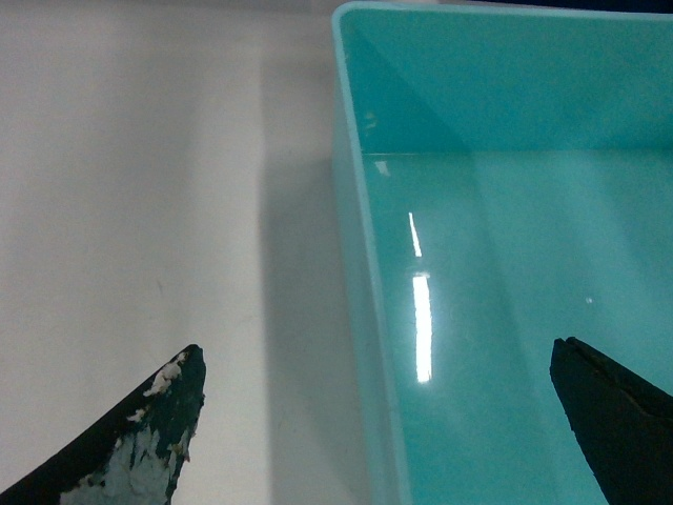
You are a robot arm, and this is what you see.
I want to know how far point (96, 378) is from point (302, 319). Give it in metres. About 0.11 m apart.
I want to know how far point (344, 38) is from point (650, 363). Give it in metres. About 0.24 m apart.
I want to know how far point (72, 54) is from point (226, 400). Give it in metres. About 0.27 m apart.
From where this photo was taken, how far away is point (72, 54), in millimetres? Approximately 297 mm.
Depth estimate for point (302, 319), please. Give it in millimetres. About 235 mm from the camera.
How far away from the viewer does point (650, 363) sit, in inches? Roughly 9 in.
